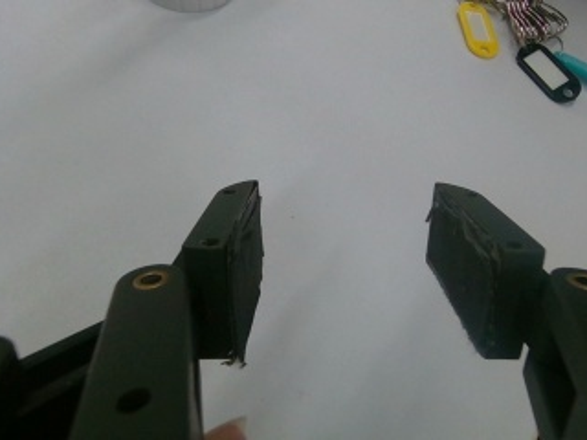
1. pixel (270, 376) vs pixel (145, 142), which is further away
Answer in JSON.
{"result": "pixel (145, 142)"}
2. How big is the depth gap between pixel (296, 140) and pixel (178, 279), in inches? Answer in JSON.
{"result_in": 5.0}
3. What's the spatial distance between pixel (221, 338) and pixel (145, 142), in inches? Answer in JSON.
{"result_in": 5.5}
